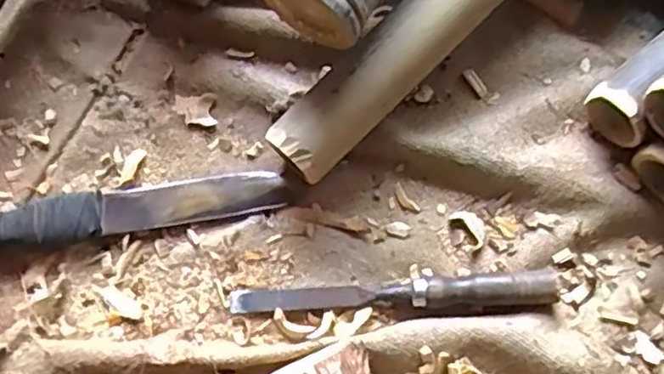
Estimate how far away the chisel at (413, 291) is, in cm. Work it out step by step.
Edges: (229, 301), (558, 287)
Real size ≈ 24.8 cm
Size in pixels = √((558 - 229)² + (301 - 287)²) = 329 px
Focal length ≈ 660 px
Distance from the camera = focal length · real size / size in pixels = 660 · 24.8 / 329 = 49.8 cm
